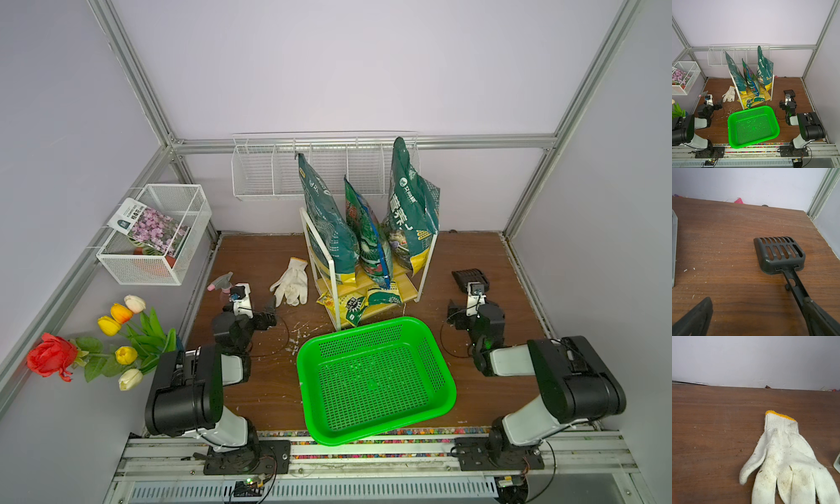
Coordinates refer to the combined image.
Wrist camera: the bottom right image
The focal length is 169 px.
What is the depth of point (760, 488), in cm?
21.3
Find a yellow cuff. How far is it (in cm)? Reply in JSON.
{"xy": [781, 415], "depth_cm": 32.7}
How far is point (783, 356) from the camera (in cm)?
44.6
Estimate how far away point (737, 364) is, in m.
0.440
